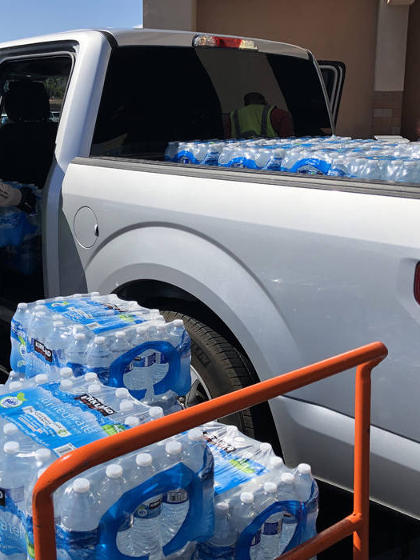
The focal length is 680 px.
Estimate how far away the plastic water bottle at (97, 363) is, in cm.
238.7
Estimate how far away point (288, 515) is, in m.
1.967
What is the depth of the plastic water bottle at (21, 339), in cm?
274.6
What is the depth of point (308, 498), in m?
2.000
